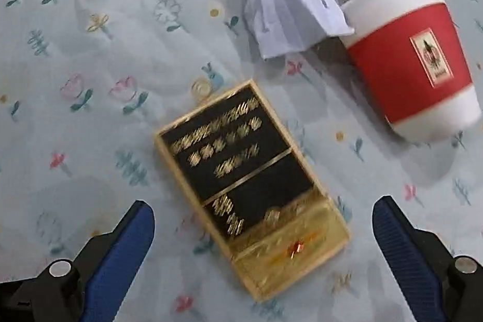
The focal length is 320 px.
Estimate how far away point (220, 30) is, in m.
0.171
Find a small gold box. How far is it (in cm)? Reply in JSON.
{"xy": [249, 184], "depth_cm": 14.2}
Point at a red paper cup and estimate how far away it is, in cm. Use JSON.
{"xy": [405, 46], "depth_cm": 14.4}
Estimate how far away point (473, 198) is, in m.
0.171
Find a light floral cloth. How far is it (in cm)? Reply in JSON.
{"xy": [47, 1], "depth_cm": 15.9}
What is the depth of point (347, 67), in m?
0.178
